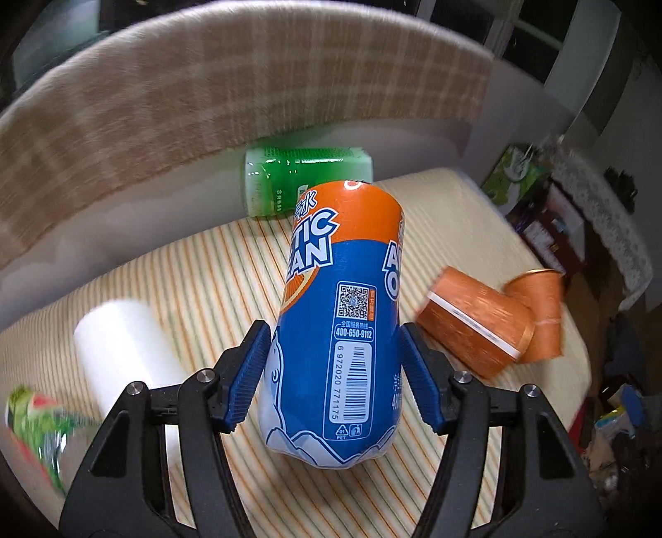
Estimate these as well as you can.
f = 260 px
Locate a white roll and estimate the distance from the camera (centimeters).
<120, 352>, 14.5 cm

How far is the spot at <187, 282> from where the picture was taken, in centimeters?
approximately 19.4 cm

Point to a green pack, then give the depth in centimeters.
<306, 178>, 20.9 cm

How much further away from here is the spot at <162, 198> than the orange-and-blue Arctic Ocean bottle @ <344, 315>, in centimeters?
approximately 10.0 cm

